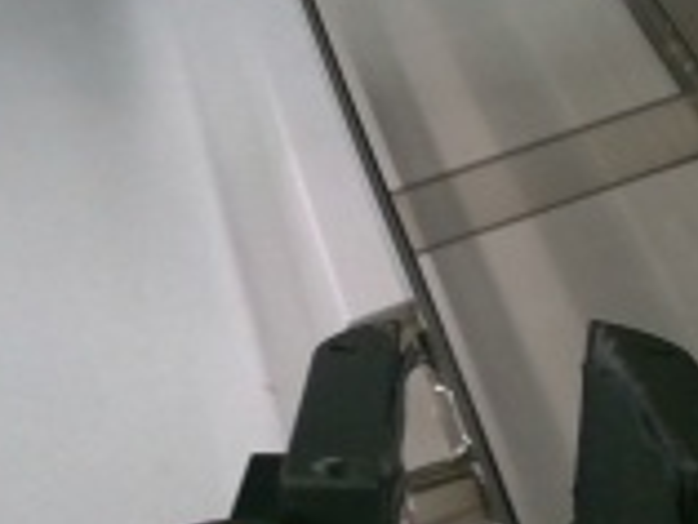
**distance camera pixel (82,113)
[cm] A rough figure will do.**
23 cm

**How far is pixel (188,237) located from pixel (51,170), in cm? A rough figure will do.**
4 cm

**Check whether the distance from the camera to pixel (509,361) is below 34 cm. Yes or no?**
Yes

